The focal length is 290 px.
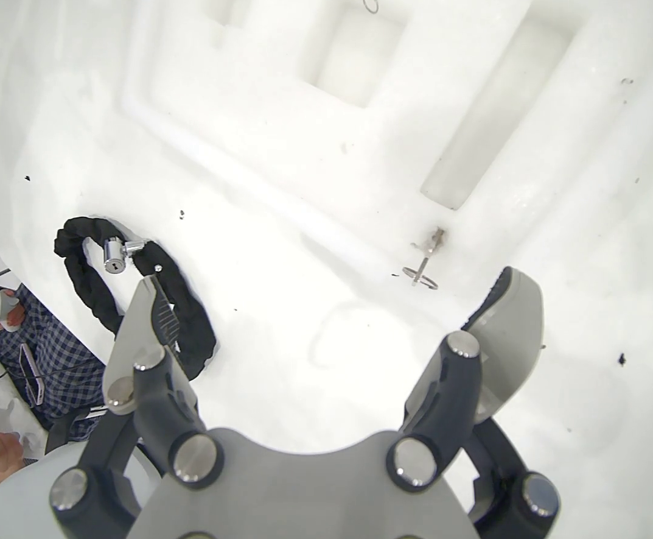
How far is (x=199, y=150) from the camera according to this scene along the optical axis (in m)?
0.212

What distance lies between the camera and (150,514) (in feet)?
0.165

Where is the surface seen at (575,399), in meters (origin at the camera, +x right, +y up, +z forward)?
(0.160, -0.083, 0.182)

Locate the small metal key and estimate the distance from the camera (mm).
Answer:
(423, 265), 166 mm

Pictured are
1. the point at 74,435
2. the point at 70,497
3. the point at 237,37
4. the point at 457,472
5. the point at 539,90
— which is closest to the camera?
the point at 70,497

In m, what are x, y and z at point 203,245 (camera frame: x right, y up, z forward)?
(-0.121, 0.023, 0.280)

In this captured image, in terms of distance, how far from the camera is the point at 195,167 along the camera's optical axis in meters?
0.259

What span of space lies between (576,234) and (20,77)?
62.6 centimetres

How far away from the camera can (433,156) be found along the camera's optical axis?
0.505 feet

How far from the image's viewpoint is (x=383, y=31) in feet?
0.485

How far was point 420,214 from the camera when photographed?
0.163m

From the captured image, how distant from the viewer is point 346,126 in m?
0.167

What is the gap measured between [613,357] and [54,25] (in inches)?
23.61

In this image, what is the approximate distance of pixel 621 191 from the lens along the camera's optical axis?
144 mm

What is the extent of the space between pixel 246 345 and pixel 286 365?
4.8 centimetres

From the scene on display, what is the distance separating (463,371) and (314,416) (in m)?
0.233

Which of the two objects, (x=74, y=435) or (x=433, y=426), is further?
(x=74, y=435)

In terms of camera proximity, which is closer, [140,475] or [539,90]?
[539,90]
